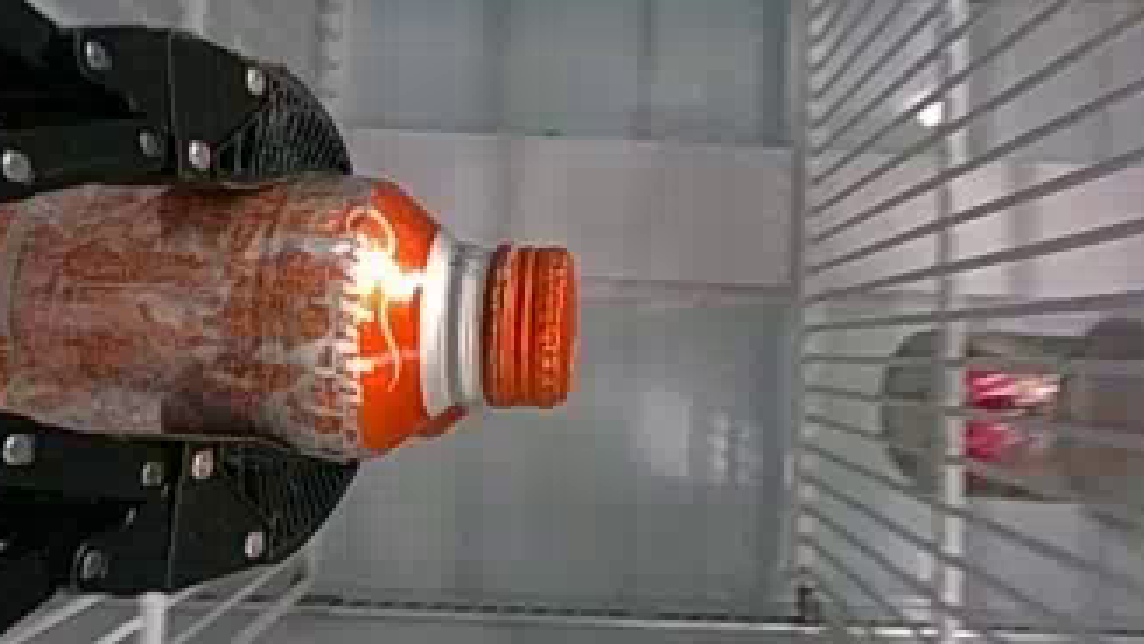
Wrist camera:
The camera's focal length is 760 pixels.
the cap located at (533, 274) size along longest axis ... 4 centimetres
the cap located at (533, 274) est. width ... 2 centimetres
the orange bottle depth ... 15 centimetres
